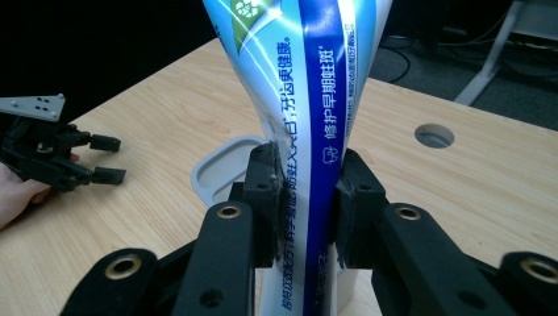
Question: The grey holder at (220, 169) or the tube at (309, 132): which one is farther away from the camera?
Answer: The grey holder.

